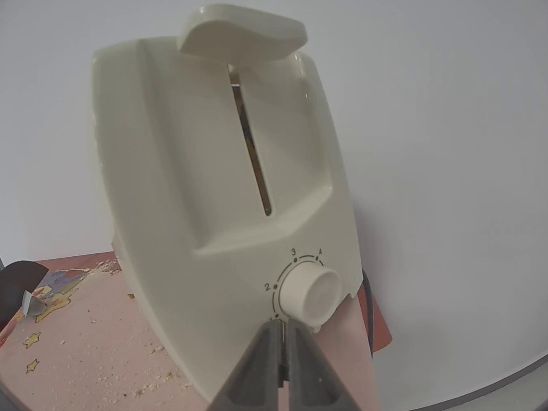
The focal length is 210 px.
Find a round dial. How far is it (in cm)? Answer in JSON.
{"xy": [311, 287], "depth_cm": 8.5}
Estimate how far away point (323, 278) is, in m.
0.09
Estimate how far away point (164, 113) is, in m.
0.07
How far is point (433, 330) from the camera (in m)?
0.34
